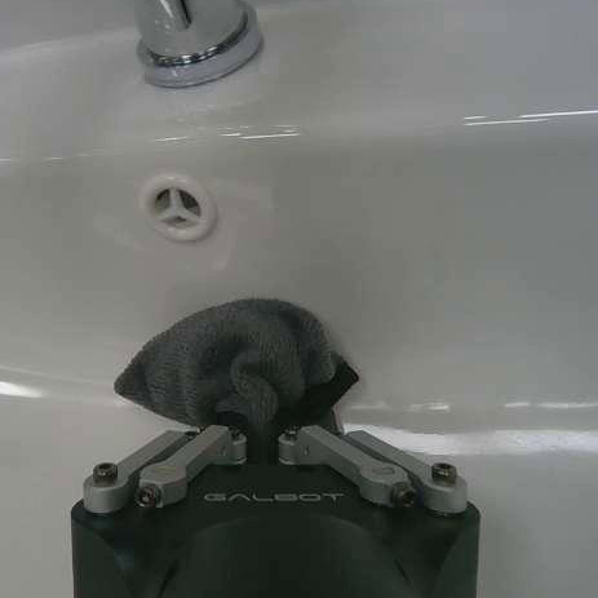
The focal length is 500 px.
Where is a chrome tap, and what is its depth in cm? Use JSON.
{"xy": [202, 35], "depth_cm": 17.6}
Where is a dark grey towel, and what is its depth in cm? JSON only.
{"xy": [216, 368], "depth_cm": 18.0}
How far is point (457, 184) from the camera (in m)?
0.143
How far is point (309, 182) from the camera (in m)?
0.157
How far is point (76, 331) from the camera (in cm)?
21.8
